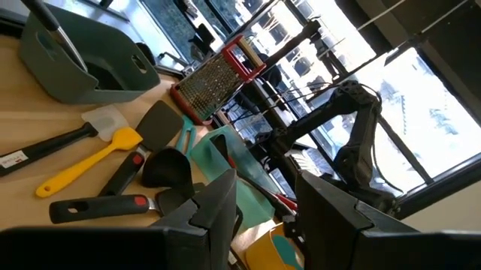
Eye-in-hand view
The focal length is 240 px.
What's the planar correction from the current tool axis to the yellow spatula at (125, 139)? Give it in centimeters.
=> left 21.7 cm, then down 9.2 cm
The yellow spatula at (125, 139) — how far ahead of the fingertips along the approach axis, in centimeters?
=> about 30.2 cm
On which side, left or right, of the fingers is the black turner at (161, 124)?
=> left
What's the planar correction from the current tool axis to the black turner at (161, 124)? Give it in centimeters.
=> left 18.2 cm, then down 9.2 cm
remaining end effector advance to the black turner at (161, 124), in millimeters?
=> about 390 mm
